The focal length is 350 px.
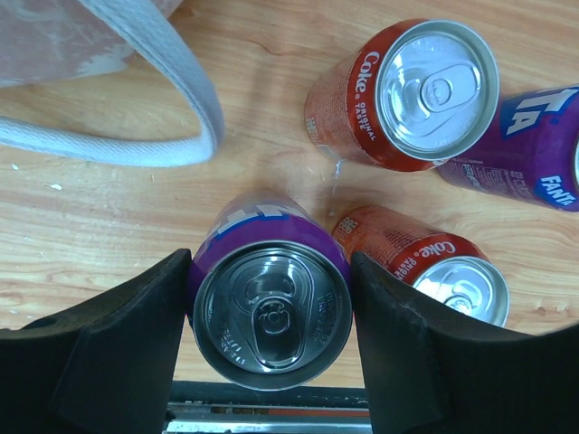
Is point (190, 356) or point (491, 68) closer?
point (491, 68)

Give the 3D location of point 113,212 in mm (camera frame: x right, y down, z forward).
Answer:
(-117, -2, 237)

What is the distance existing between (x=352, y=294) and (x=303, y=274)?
0.022 metres

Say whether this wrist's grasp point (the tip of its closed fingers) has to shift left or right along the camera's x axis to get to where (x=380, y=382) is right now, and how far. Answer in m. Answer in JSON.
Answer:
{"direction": "right", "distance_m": 0.033}

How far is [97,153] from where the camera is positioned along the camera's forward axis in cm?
22.4

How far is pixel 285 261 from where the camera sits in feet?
0.388

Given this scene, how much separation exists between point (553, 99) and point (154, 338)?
0.204m

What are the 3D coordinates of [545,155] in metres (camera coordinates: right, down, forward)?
(0.124, -0.028, 0.166)

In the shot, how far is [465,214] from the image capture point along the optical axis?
282mm

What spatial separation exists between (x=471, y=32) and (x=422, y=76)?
1.02 inches

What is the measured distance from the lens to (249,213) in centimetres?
13.5

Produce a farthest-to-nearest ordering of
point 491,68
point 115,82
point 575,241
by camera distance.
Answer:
point 575,241 → point 115,82 → point 491,68

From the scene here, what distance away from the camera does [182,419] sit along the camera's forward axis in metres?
0.278

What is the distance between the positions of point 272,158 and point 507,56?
19.3cm

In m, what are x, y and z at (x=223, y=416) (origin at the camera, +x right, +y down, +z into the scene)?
(-0.052, 0.166, 0.287)

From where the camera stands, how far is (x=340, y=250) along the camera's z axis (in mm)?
133

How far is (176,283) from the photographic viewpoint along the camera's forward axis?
123 mm

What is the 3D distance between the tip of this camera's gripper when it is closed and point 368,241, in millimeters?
77

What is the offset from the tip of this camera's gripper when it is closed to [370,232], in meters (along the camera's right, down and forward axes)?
(0.056, -0.009, 0.059)

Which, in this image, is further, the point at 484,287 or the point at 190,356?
the point at 190,356

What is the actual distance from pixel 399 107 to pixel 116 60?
0.591 feet

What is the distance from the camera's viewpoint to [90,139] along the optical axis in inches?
8.80

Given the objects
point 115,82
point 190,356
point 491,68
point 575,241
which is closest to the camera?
point 491,68

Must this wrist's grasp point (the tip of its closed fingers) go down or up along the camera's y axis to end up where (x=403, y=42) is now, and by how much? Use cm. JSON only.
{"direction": "up", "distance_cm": 8.6}

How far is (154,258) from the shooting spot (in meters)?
0.248

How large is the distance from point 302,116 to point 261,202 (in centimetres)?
11.3

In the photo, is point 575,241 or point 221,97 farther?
point 575,241
